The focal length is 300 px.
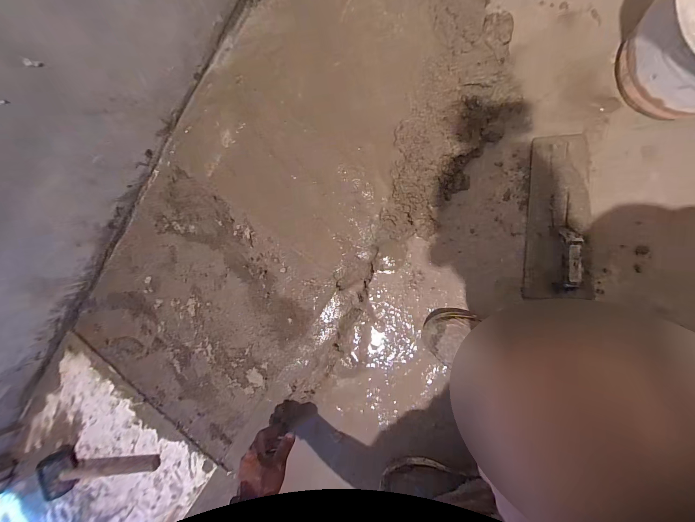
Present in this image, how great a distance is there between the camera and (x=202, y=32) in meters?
0.615

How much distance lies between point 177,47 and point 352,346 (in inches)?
27.44

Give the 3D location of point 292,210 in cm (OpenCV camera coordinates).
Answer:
(-11.7, -10.7, 63.7)

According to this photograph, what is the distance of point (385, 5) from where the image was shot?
0.584m

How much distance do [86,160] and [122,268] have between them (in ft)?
0.813

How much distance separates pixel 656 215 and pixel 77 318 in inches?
49.18

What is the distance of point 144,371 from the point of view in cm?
70.6

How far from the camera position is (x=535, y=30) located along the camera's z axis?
1.886 ft

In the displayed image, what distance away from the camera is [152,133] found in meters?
0.650

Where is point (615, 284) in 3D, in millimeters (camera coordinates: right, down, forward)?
(484, 43, 544)

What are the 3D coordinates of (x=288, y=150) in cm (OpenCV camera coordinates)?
(-12.2, -23.0, 62.6)

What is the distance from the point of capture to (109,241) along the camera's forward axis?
717 mm

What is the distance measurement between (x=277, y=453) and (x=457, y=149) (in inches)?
25.32

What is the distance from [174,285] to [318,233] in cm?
36.9

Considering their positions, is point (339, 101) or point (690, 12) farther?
point (339, 101)

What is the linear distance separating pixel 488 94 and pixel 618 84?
220 mm

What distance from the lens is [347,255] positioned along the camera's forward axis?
616 millimetres

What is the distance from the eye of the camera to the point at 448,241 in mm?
606

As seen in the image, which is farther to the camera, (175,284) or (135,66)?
(175,284)

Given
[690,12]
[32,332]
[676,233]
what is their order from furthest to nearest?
[32,332]
[676,233]
[690,12]

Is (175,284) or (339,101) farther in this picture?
(175,284)

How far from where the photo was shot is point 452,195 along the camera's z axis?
0.600 meters

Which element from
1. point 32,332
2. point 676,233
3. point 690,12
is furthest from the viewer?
point 32,332
